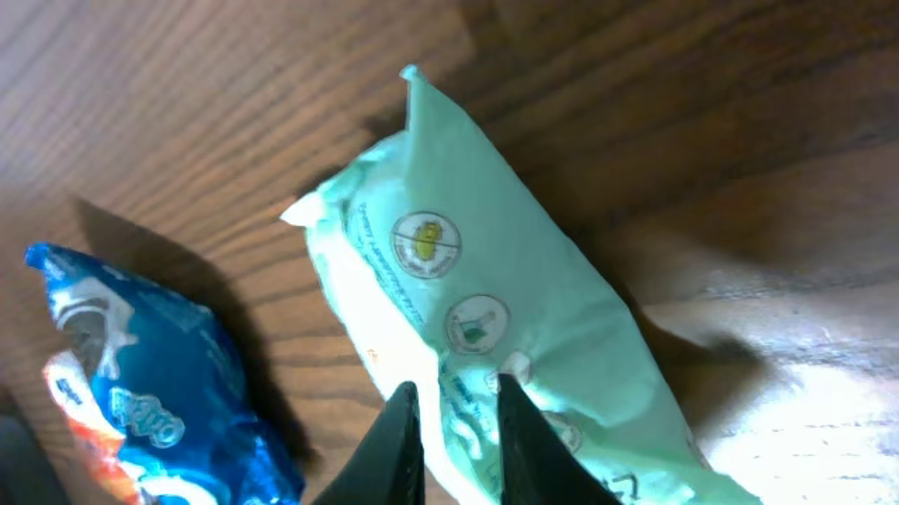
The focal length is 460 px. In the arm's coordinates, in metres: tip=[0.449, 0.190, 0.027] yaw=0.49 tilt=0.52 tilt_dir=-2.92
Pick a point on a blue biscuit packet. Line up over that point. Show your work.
Blue biscuit packet: pixel (145, 380)
Spot straight below the gripper: (467, 392)
Error right in the image ≈ -0.115 m
Error up in the image ≈ -0.026 m (measured parallel to the ground, though from here the point appears above the landing spot)
Image right, in the arm's axes = (cos(yaw), sin(yaw)) = (cos(0.49), sin(0.49)) = (0.882, 0.471)
Image up, in the arm's axes = (-sin(yaw), cos(yaw)) = (-0.471, 0.882)
Move = error right · image right + error up · image up = -0.115 · (0.882, 0.471) + (-0.026) · (-0.471, 0.882) = (-0.089, -0.077) m
Goal = tip + move = (0.449, 0.190) + (-0.089, -0.077) = (0.360, 0.113) m
Distance to move = √((-0.089)² + (-0.077)²) = 0.118 m
Lined up to begin with (within 0.02 m)? 0.118 ≥ 0.02, so no
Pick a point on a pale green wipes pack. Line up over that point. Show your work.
Pale green wipes pack: pixel (469, 296)
Spot straight below the gripper: (467, 392)
Error right in the image ≈ -0.002 m
Error up in the image ≈ 0.022 m
Image right, in the arm's axes = (cos(yaw), sin(yaw)) = (cos(0.49), sin(0.49)) = (0.882, 0.471)
Image up, in the arm's axes = (-sin(yaw), cos(yaw)) = (-0.471, 0.882)
Move = error right · image right + error up · image up = -0.002 · (0.882, 0.471) + 0.022 · (-0.471, 0.882) = (-0.012, 0.018) m
Goal = tip + move = (0.449, 0.190) + (-0.012, 0.018) = (0.437, 0.208) m
Distance to move = √((-0.012)² + 0.018²) = 0.022 m
Lined up to begin with (within 0.02 m)? 0.022 ≥ 0.02, so no
